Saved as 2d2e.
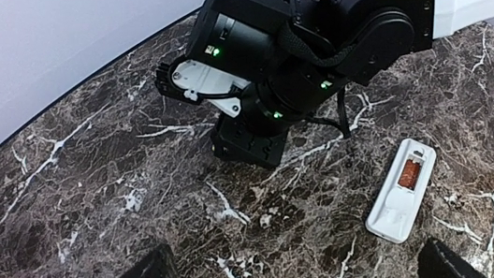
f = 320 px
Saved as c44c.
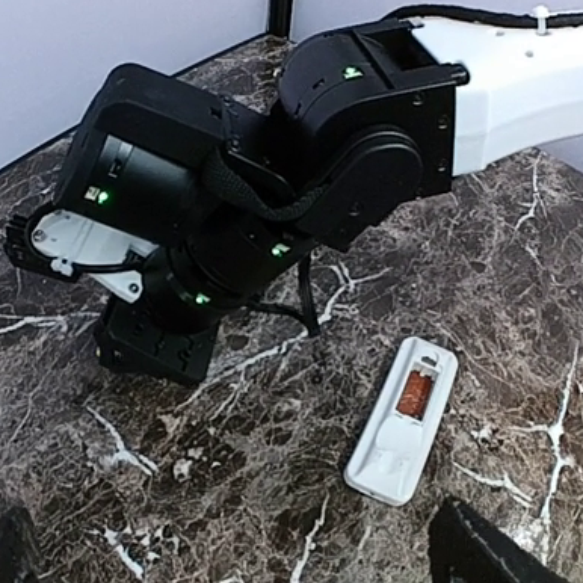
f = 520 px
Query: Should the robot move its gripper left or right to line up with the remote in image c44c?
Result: right
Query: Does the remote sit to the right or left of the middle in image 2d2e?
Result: right
